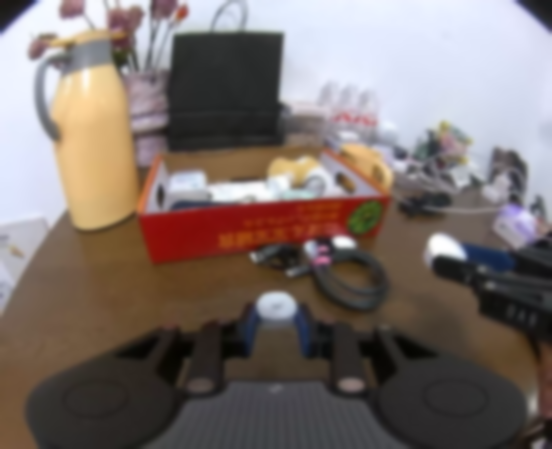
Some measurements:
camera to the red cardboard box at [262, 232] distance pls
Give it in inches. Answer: Somewhere near 11.9 in.
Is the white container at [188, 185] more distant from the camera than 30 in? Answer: no
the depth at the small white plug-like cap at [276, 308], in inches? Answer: Roughly 5.5 in from the viewpoint.
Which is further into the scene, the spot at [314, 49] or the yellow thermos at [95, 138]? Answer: It's the spot at [314, 49].
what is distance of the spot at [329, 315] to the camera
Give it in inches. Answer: That's 9.8 in.
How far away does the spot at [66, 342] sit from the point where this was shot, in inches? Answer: Roughly 7.2 in from the viewpoint.
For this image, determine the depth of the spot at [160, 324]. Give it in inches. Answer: About 8.7 in.
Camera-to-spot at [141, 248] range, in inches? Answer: 12.1 in.
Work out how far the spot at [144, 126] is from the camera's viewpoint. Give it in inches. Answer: Roughly 18.6 in.
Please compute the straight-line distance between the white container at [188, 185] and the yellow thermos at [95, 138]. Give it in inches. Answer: 6.4 in
